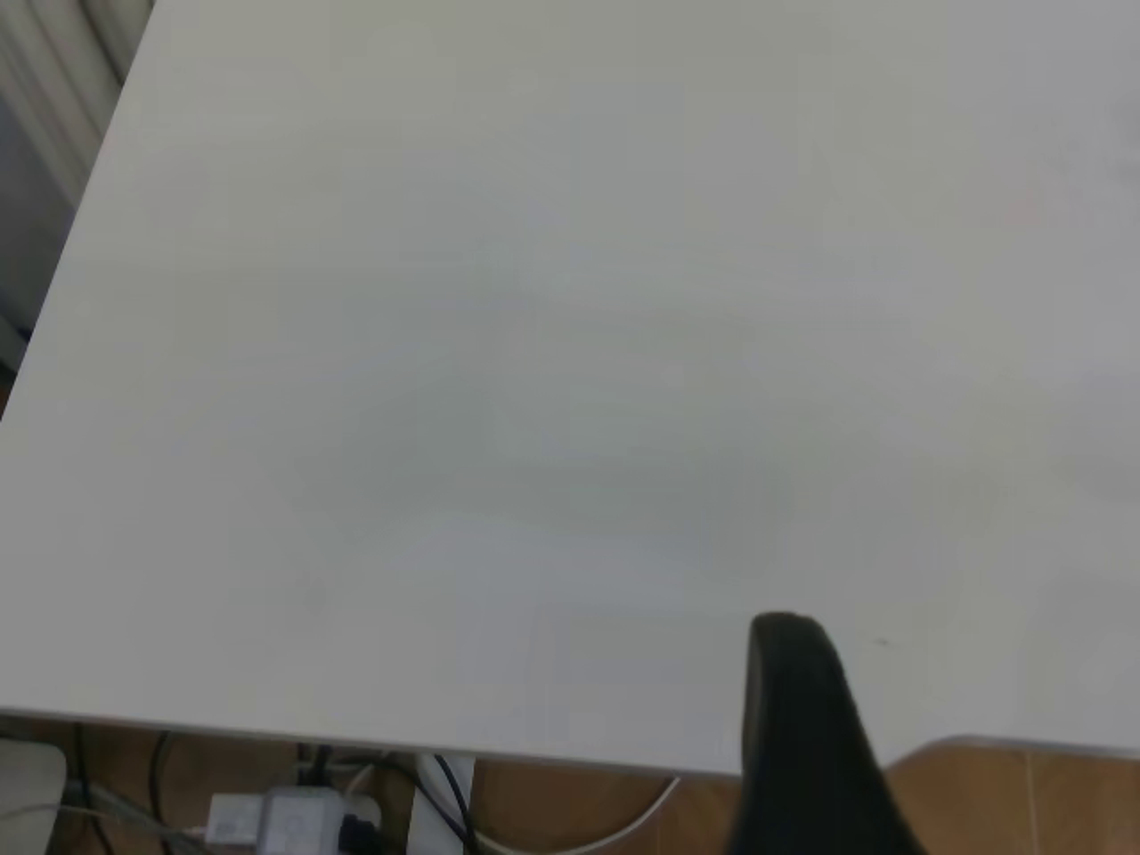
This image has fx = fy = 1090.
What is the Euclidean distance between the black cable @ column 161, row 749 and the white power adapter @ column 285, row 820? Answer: 283 millimeters
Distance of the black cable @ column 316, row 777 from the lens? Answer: 1428 millimeters
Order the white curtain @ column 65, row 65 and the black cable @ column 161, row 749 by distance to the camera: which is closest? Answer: The white curtain
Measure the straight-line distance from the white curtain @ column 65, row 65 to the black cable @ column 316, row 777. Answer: 989 millimeters
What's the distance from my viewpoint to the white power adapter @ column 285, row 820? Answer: 1337 millimeters
